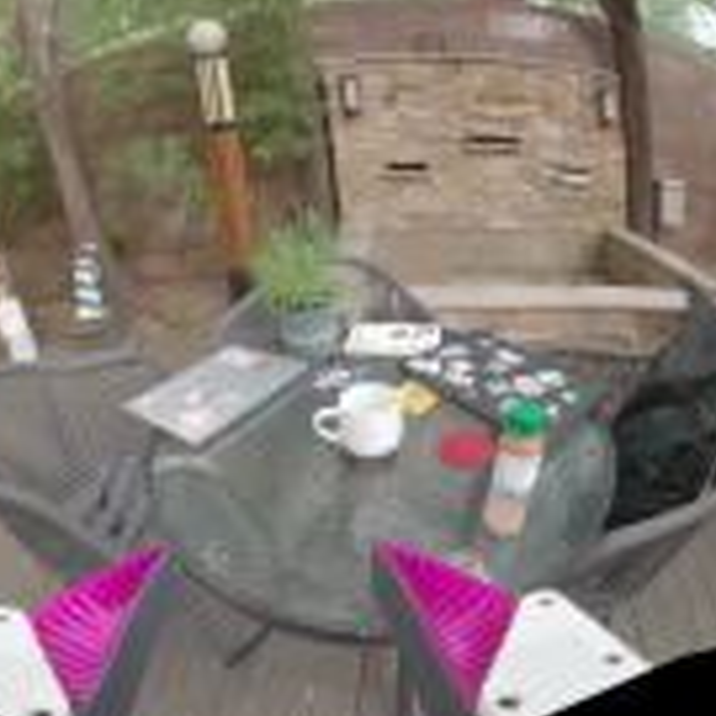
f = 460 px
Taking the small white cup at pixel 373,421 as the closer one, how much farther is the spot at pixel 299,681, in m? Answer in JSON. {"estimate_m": 0.39}
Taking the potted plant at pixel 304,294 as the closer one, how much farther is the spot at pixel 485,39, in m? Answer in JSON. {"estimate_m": 2.12}
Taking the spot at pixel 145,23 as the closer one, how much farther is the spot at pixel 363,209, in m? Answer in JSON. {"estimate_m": 1.18}
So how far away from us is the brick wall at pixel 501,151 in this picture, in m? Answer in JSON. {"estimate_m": 3.36}
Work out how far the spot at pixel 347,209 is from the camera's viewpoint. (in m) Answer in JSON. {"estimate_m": 3.65}
